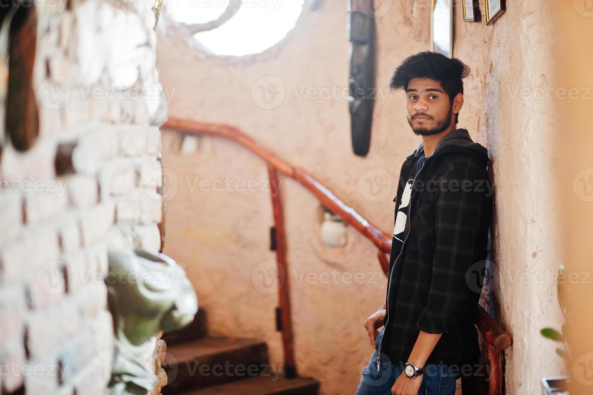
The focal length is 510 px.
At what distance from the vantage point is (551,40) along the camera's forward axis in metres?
1.09

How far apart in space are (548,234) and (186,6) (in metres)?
2.55

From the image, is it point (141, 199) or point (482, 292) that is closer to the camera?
point (141, 199)

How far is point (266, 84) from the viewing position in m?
2.89

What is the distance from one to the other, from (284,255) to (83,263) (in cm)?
209

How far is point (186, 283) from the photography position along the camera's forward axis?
3.71 ft

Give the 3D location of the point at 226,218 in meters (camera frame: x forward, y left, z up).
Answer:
(3.04, 0.42, -0.12)

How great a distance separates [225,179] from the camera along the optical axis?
3.01 metres

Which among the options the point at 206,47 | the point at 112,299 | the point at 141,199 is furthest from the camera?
the point at 206,47

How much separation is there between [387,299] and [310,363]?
1640 mm

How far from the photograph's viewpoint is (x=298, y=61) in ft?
9.23

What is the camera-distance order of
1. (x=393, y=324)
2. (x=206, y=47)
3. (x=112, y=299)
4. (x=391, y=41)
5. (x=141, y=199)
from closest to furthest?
(x=112, y=299) → (x=141, y=199) → (x=393, y=324) → (x=391, y=41) → (x=206, y=47)

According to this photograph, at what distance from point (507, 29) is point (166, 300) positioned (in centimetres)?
103

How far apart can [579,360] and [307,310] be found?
1.99 m

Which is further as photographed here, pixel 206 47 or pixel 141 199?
pixel 206 47

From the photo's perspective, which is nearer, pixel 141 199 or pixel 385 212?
pixel 141 199

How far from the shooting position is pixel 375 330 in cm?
167

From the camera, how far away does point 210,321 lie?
3.11 meters

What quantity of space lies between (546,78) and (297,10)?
1969 mm

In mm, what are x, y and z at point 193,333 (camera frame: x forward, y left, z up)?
(3033, 618, -817)

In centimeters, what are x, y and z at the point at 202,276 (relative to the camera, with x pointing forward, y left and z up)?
(308, 57, -48)

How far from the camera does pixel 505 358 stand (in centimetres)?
130

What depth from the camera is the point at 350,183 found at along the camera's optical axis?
276cm
